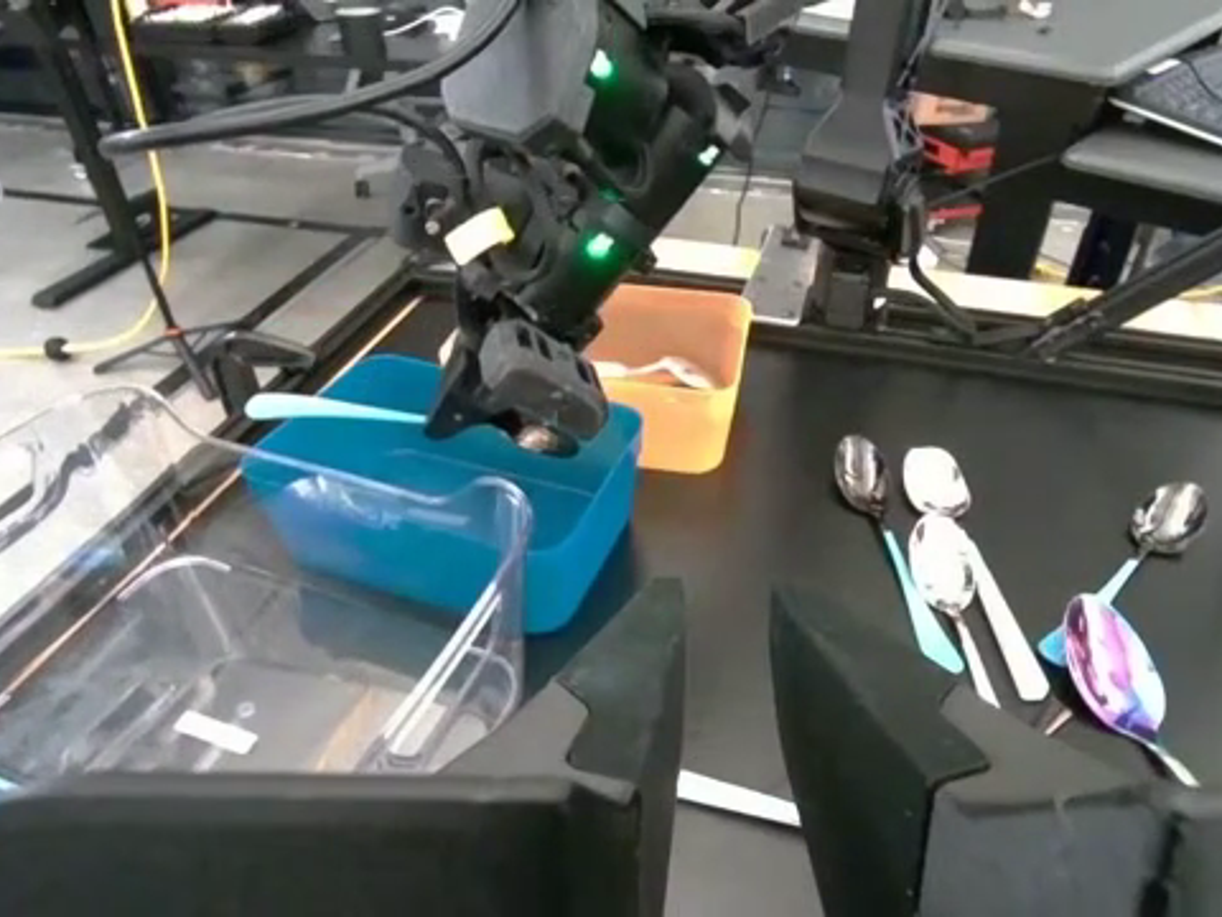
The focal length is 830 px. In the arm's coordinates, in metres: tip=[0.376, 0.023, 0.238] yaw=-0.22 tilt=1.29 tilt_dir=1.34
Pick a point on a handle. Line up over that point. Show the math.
Handle: at (334, 406)
Where the gripper would land: below the image
Offset right in the image ≈ -0.183 m
Offset up in the image ≈ 0.324 m
Image right, in the arm's axes = (cos(yaw), sin(yaw)) = (cos(-0.22), sin(-0.22)) = (0.976, -0.218)
Image up, in the arm's axes = (-sin(yaw), cos(yaw)) = (0.218, 0.976)
Move = offset right × image right + offset up × image up = -0.183 × (0.976, -0.218) + 0.324 × (0.218, 0.976) = (-0.108, 0.356) m
New position = tip + move = (0.376, 0.023) + (-0.108, 0.356) = (0.268, 0.379) m
Length of the move = √((-0.108)² + 0.356²) = 0.372 m
Lined up before moving (within 0.02 m)? 0.372 ≥ 0.02, so no
